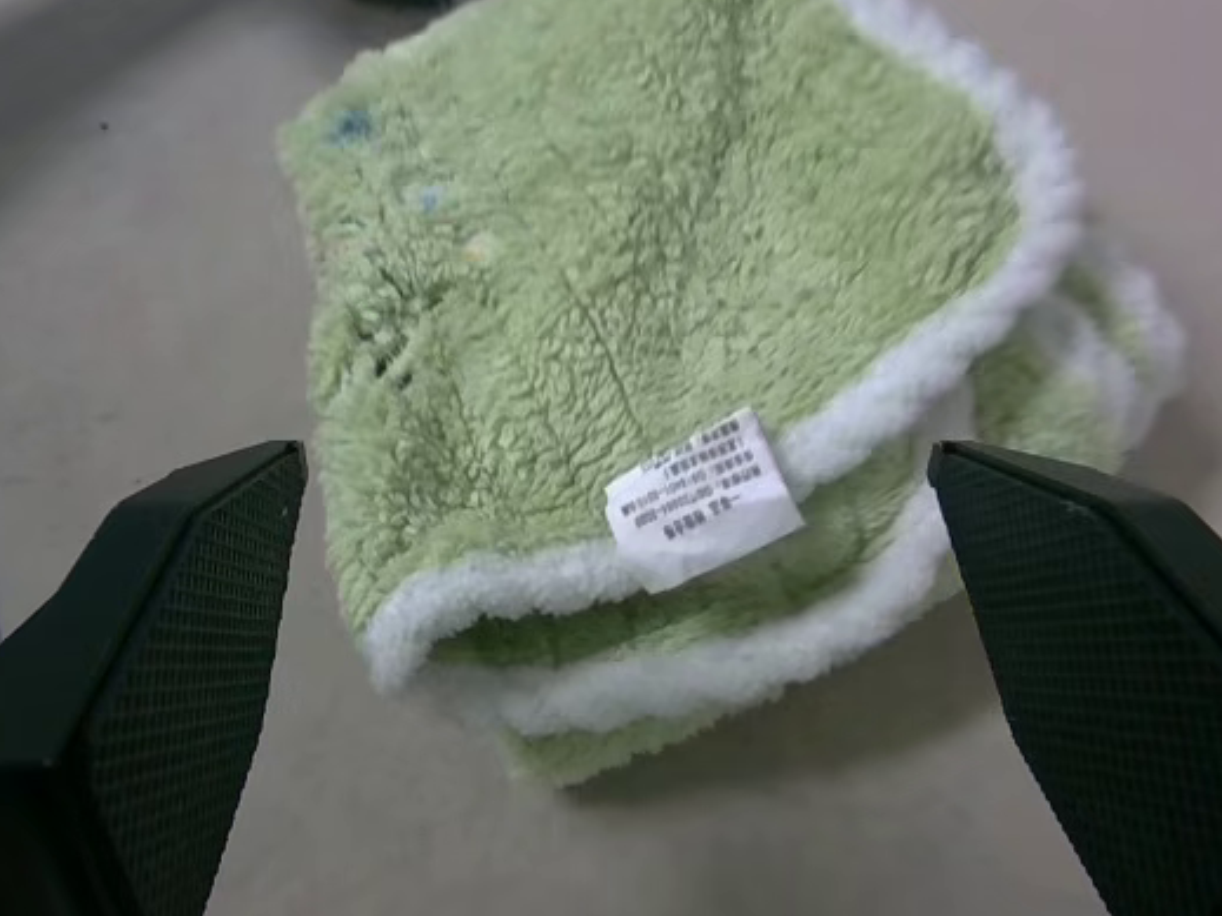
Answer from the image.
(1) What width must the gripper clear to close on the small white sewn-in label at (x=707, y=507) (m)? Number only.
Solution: 0.024
